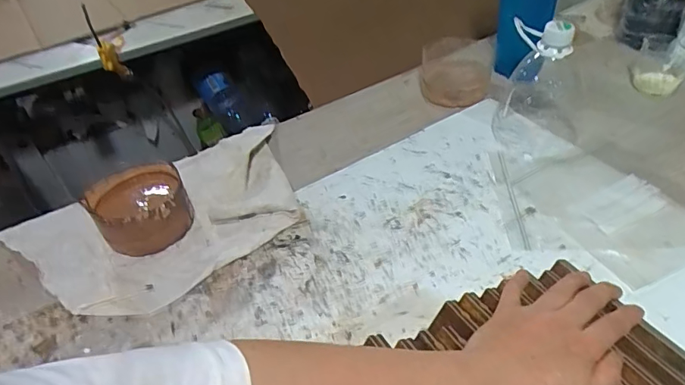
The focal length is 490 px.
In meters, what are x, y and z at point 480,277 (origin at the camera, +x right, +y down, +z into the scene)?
(0.140, 0.087, 0.496)

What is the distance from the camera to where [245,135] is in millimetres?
735

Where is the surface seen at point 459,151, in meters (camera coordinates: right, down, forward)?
(0.154, -0.053, 0.640)

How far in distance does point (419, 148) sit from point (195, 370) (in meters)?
0.474

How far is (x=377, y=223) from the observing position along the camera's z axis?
55.9cm

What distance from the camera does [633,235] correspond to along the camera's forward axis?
1.674 ft

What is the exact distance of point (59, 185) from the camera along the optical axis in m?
1.537

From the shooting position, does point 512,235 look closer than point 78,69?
Yes

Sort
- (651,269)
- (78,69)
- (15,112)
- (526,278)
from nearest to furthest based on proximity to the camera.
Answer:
1. (526,278)
2. (651,269)
3. (78,69)
4. (15,112)

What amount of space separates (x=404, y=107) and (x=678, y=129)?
0.364 m

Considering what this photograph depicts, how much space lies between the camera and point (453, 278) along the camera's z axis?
1.608 feet

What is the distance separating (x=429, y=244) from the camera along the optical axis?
1.753 feet

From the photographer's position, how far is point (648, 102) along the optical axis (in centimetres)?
68.6

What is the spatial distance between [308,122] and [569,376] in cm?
53.0

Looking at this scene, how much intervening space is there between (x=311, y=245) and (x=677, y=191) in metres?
0.425

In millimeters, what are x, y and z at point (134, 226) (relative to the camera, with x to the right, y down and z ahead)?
(-225, 37, 526)

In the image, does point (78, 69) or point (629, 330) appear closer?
point (629, 330)

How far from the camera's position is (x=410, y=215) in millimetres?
563

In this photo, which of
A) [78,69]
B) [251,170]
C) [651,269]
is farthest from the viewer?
[78,69]

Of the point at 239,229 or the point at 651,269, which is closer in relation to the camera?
the point at 651,269

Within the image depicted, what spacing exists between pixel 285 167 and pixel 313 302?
9.44 inches

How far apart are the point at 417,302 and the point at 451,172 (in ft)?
0.667

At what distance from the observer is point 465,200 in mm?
582
